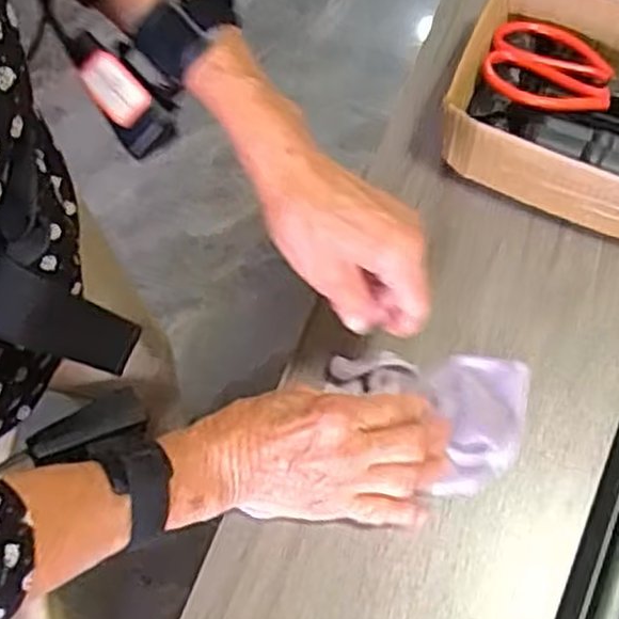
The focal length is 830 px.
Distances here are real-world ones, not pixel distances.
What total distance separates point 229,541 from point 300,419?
0.324 ft

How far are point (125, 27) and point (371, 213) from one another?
164 mm

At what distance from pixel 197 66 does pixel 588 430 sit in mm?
351

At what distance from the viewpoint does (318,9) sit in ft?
5.74

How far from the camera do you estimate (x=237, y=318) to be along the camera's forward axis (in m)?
1.40

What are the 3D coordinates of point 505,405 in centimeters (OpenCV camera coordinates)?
(13.3, 6.4, 56.1)

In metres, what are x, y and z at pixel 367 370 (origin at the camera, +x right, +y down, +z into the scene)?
(0.039, 0.040, 0.557)

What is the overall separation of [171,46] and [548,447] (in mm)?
350

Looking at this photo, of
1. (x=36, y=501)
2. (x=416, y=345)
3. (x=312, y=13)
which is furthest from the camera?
(x=312, y=13)

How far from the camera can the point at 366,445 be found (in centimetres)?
51.4

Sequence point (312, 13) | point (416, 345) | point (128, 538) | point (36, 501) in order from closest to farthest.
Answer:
point (36, 501), point (128, 538), point (416, 345), point (312, 13)

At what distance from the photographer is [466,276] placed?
59.7 centimetres

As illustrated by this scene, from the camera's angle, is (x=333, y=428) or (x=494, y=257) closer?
(x=333, y=428)

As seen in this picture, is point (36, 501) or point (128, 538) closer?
point (36, 501)

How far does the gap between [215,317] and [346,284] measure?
3.186ft

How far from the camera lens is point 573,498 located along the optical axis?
1.778ft

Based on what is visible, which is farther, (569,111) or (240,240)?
(240,240)

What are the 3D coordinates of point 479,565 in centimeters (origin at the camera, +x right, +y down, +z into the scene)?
(10.8, 16.0, 53.1)

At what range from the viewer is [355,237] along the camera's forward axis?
42.9 centimetres

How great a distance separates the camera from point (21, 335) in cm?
38.1

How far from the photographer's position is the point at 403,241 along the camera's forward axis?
431 millimetres

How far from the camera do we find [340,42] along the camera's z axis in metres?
1.76

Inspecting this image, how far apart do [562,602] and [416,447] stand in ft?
0.43
